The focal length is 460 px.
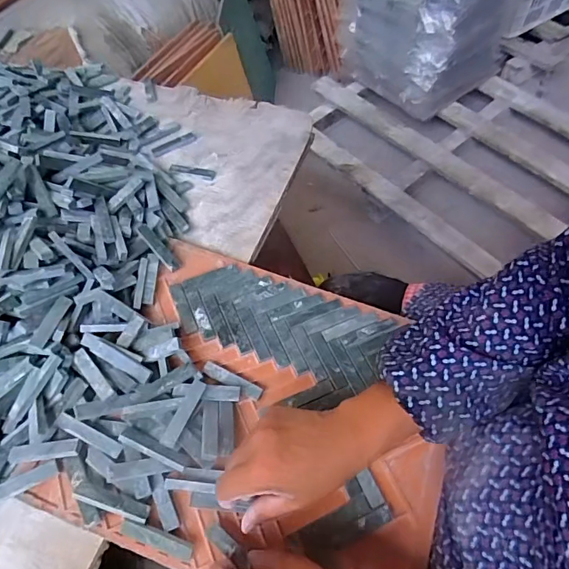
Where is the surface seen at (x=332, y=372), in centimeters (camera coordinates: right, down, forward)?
(4.8, 8.9, 45.4)

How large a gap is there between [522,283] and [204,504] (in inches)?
12.46

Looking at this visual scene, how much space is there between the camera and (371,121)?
124.7 centimetres

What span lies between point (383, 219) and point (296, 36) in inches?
29.67

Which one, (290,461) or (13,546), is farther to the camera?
(13,546)

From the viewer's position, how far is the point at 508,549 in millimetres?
323

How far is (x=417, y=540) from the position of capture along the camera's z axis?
0.39 meters

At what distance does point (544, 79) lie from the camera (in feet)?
4.38

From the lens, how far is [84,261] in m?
0.49

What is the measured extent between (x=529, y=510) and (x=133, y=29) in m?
1.12

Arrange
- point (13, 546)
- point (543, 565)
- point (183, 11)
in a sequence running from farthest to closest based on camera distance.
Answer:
point (183, 11) > point (13, 546) > point (543, 565)

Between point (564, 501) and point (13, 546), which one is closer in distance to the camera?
point (564, 501)

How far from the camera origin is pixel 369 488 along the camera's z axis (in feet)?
1.31

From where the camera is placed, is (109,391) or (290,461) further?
(109,391)

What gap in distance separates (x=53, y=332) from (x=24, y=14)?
0.86m

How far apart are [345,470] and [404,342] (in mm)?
114

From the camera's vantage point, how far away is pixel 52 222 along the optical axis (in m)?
0.51

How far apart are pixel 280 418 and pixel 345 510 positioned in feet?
0.36

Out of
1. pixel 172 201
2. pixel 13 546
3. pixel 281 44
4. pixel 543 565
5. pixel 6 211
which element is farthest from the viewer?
pixel 281 44

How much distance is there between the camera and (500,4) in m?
1.15

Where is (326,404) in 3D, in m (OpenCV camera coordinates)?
(0.041, 0.118, 0.439)

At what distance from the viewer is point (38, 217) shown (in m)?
0.50

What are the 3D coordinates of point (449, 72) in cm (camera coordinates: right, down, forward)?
(41.4, -53.1, 115.1)
